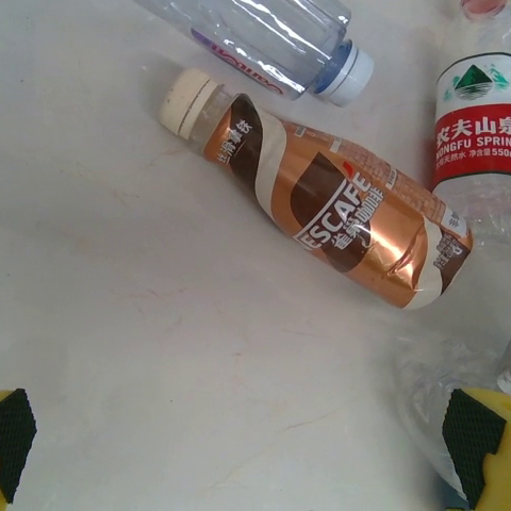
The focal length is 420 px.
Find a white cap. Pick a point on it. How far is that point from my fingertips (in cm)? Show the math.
Where the fingertips would meet: at (235, 410), depth: about 9.4 cm
White cap: at (186, 100), depth: about 19.3 cm
Forward = object depth - fingertip depth = 19.3 - 9.4 = 9.9 cm
Right of the fingertips: about -2.1 cm
Down from the fingertips: about -10.6 cm
Distance = sqrt(forward^2 + right^2 + down^2) = sqrt(9.9^2 + (-2.1)^2 + (-10.6)^2) = 14.7 cm
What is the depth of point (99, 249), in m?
0.190
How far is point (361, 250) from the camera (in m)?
0.196
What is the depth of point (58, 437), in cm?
16.7
